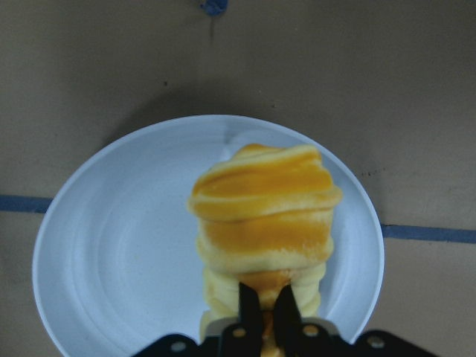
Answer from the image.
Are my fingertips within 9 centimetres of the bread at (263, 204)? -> Yes
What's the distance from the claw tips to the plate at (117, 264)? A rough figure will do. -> Roughly 10 centimetres.
